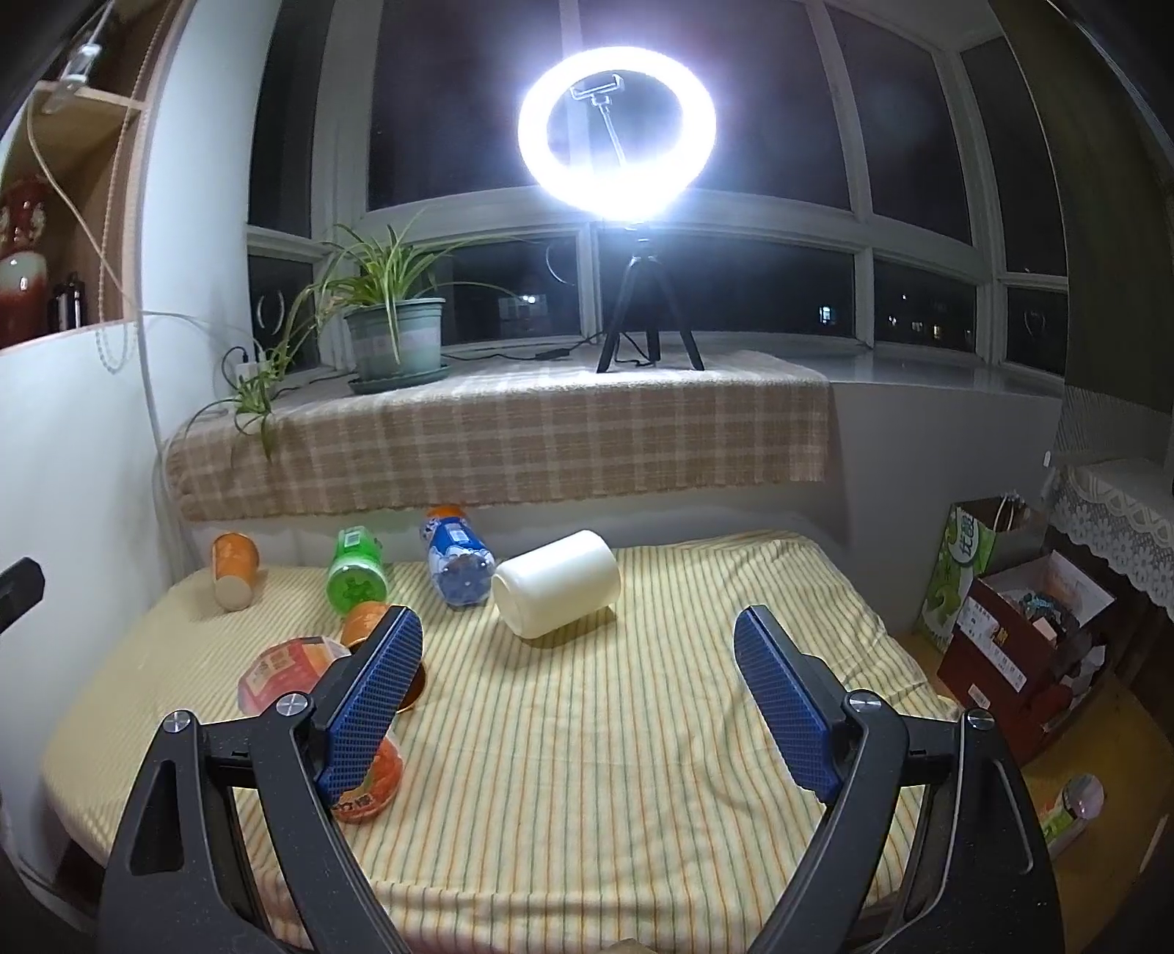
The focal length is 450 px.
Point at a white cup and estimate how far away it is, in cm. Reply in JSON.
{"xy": [561, 591], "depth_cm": 36.8}
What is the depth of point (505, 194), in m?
1.014
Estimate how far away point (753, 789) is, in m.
0.218
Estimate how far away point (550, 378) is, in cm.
51.8
